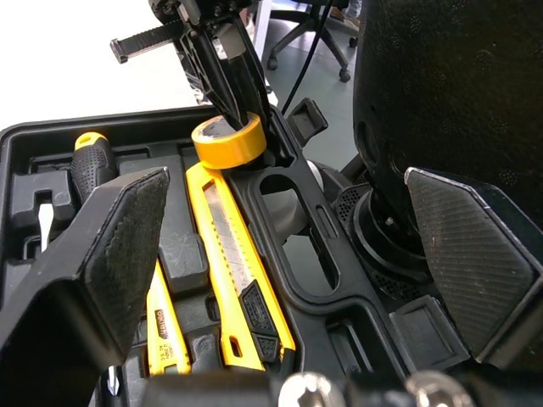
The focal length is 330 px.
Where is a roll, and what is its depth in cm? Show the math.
Pixel: (228, 140)
Opposite edges: (196, 150), (263, 131)
Span in the image = sqrt((263 - 196)**2 + (150 - 131)**2) = 70 px
Actual span ~ 4.5 cm
Depth = focal length * actual span / span in the image = 330 * 4.5 / 70 = 21.2 cm
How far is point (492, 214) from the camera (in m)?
0.07
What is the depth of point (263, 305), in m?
0.18
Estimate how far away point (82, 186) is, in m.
0.20
